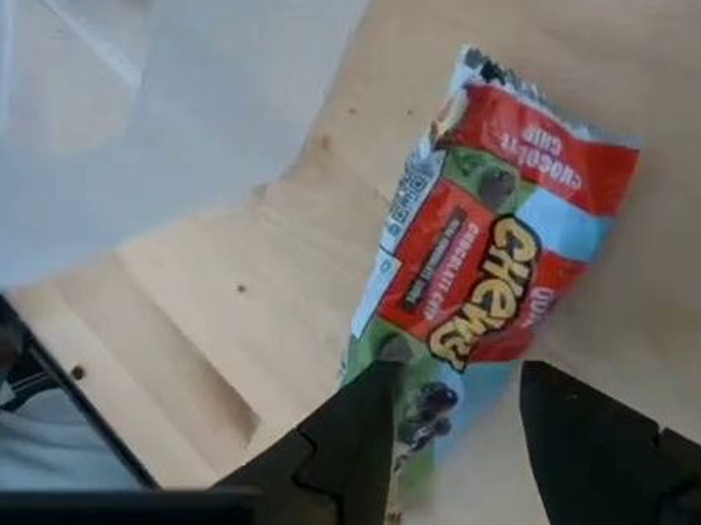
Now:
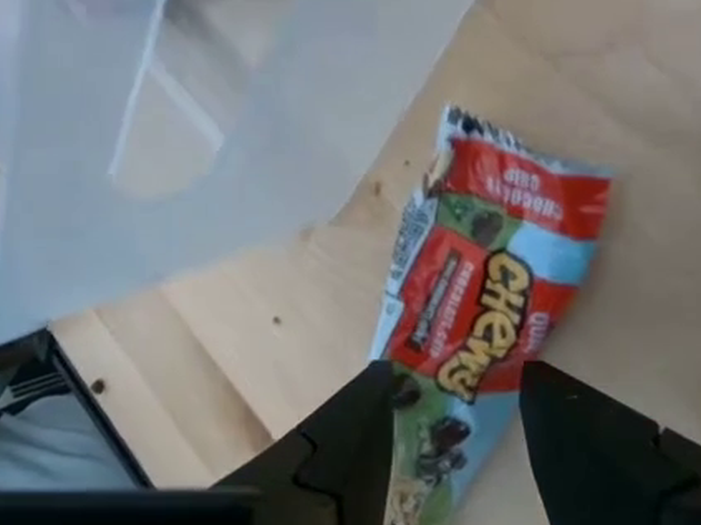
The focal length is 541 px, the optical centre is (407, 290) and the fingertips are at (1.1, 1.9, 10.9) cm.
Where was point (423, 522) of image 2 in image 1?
[403, 483]
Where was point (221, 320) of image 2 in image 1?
[186, 293]
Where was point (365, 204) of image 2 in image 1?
[316, 160]
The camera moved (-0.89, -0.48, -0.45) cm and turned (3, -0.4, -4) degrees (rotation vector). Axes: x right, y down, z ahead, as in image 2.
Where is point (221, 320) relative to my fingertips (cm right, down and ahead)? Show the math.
Match in image 1: (186, 293)
Lens distortion: small
Without the rotation = (186, 293) rotated by (-3, 0.4, 4) degrees = (190, 306)
Shift in x = 190 − 221 = -31 px
Pixels from centre = 190 − 407 = -217 px
Depth = (focal length × move right − pixels from centre × move ahead) / shift = (541 × (-0.89) − (-217) × (-0.45)) / (-31) = (-481.49 − 97.65) / (-31) = -579.14 / (-31) = 18.7 cm
Right of the camera = (x − centre x) × depth / focal length = (221 − 407) × 18.7 / 541 = -6.4 cm
Down from the camera = (y − centre y) × depth / focal length = (320 − 290) × 18.7 / 541 = 1.0 cm
Offset = (right, down, depth) − fingertips = (-6.4, 1.0, 18.7) − (1.1, 1.9, 10.9) = (-7.5, -0.9, 7.8) cm
Between the fingers? no
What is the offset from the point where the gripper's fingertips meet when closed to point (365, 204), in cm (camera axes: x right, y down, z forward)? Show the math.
Match in image 1: (316, 160)
Lens distortion: small
Without the rotation = (316, 160) rotated by (-3, 0.4, 4) degrees = (329, 184)
Shift in x = 329 − 365 = -36 px
Pixels from centre = 329 − 407 = -78 px
Depth = (focal length × move right − pixels from centre × move ahead) / shift = (541 × (-0.89) − (-78) × (-0.45)) / (-36) = (-481.49 − 35.1) / (-36) = -516.59 / (-36) = 14.3 cm
Right of the camera = (x − centre x) × depth / focal length = (365 − 407) × 14.3 / 541 = -1.1 cm
Down from the camera = (y − centre y) × depth / focal length = (204 − 290) × 14.3 / 541 = -2.3 cm
Offset = (right, down, depth) − fingertips = (-1.1, -2.3, 14.3) − (1.1, 1.9, 10.9) = (-2.2, -4.2, 3.4) cm
Between the fingers? no
